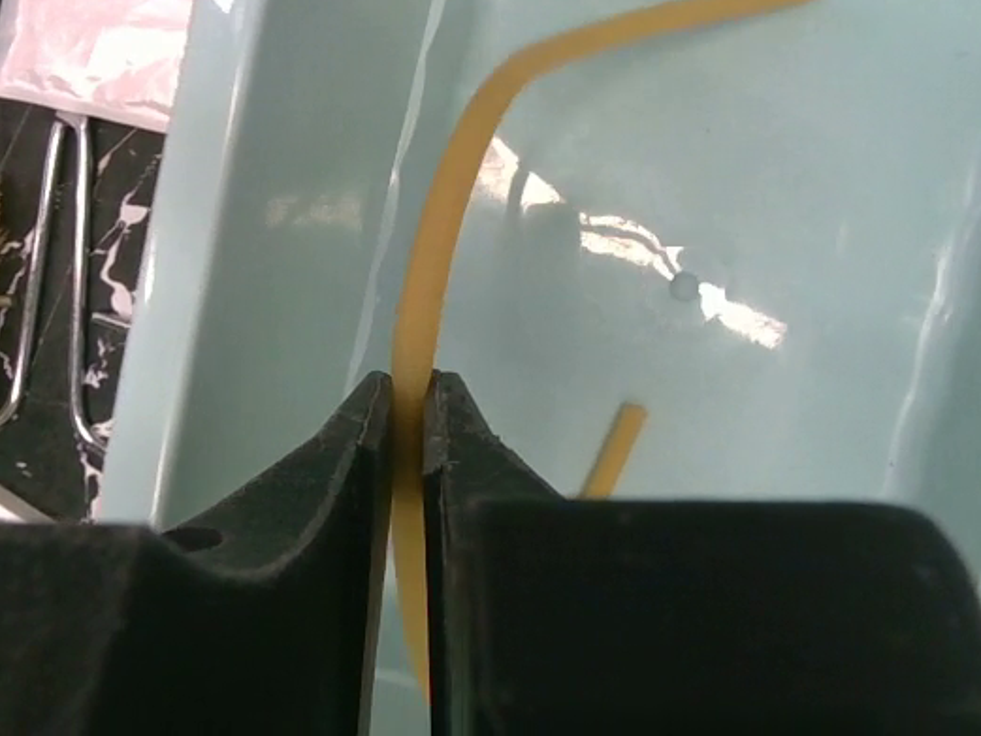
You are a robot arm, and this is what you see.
To align with the gripper, the teal bin at (253, 115) must be shifted in the image frame to the right.
The sideways direction that takes the gripper toward the metal forceps at (76, 209) is left.
the depth move for the teal bin at (253, 115) to reach the metal forceps at (76, 209), relative to the camera, is farther
